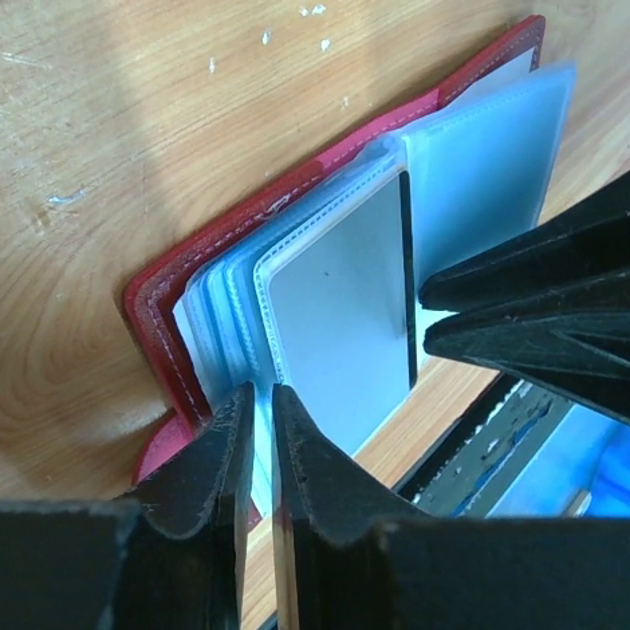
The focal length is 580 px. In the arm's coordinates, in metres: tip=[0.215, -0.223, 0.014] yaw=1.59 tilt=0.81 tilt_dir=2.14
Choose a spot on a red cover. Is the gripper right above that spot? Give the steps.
Red cover: at (154, 288)
Spot straight below the gripper: (236, 378)
Gap right in the image ≈ -0.026 m
Gap up in the image ≈ 0.037 m
Image right, in the arm's axes = (cos(yaw), sin(yaw)) = (cos(1.59), sin(1.59)) = (-0.019, 1.000)
Image up, in the arm's axes = (-sin(yaw), cos(yaw)) = (-1.000, -0.019)
Move = gap right × image right + gap up × image up = -0.026 × (-0.019, 1.000) + 0.037 × (-1.000, -0.019) = (-0.037, -0.027) m
Target = tip + move = (0.215, -0.223) + (-0.037, -0.027) = (0.178, -0.250) m
Distance to move = √((-0.037)² + (-0.027)²) = 0.046 m
Lined up (within 0.02 m)? 0.046 ≥ 0.02, so no
